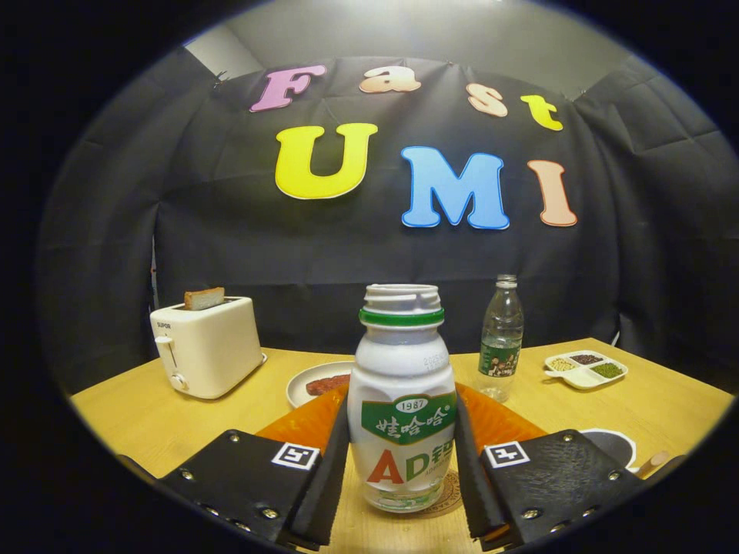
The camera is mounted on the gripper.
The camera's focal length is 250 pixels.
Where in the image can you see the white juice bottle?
column 402, row 384

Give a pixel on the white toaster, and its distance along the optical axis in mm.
column 208, row 355, 295 millimetres

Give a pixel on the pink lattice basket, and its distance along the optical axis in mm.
Pink lattice basket not visible

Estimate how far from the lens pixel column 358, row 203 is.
Approximately 655 millimetres

